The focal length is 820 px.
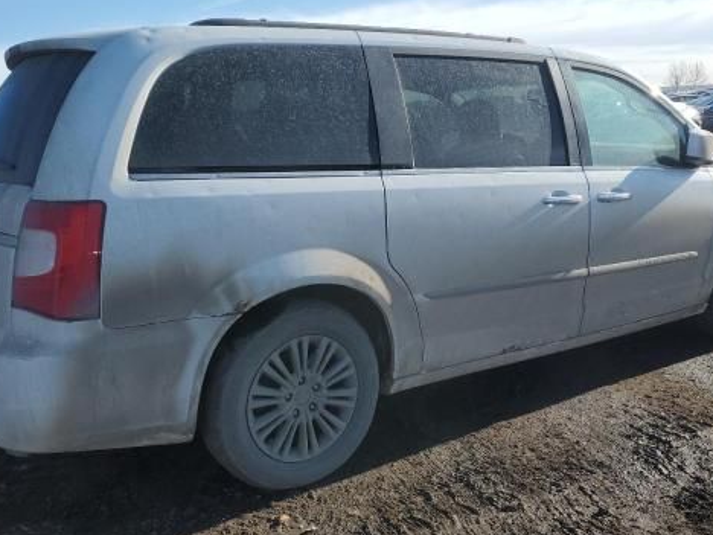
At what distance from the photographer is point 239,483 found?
3532 millimetres

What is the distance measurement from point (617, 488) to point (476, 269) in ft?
3.64

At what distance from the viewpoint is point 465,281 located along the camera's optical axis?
372cm

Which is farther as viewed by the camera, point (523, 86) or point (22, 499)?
point (523, 86)

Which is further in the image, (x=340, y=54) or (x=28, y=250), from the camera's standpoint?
(x=340, y=54)

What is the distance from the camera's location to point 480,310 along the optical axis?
3.82m

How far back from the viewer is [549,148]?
417cm

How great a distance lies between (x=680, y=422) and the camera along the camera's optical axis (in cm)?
407

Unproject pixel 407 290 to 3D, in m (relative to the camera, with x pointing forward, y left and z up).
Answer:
(3.55, -0.22, -0.10)

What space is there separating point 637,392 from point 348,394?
6.05 ft

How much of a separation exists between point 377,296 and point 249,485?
95cm

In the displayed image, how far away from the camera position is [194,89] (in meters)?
3.15

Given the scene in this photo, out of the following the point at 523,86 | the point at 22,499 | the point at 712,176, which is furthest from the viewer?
the point at 712,176

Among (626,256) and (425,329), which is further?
(626,256)

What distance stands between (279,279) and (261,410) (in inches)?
22.7

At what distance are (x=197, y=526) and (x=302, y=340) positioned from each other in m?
0.82

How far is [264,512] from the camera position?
10.8 ft

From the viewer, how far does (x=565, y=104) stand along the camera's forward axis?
426cm

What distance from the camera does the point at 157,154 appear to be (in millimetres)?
3027

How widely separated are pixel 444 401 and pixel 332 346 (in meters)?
1.20

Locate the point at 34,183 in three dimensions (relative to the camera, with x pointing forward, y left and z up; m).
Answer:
(2.97, 1.16, 0.30)

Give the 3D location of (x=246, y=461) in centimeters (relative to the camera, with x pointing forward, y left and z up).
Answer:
(329, 44, -77)

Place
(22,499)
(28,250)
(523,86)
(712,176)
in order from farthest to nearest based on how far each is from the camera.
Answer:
(712,176) > (523,86) > (22,499) > (28,250)
